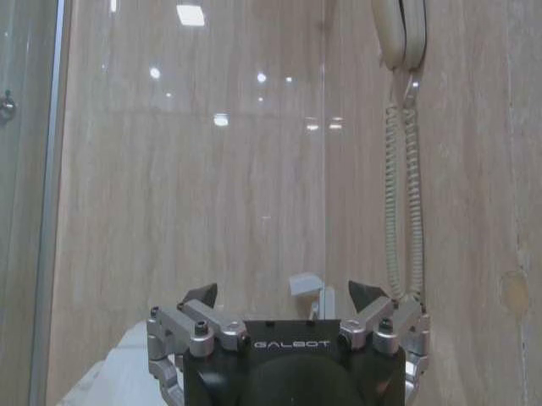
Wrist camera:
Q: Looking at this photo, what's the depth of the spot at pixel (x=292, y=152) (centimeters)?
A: Around 110.4 centimeters
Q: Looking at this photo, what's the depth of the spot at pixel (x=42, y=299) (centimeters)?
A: Around 100.2 centimeters
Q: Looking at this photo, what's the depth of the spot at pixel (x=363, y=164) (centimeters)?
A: Around 69.1 centimeters
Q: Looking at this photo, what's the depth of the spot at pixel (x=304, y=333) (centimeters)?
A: Around 15.2 centimeters
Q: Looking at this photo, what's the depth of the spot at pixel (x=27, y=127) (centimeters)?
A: Around 99.5 centimeters
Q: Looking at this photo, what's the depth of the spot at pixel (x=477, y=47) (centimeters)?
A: Around 33.2 centimeters
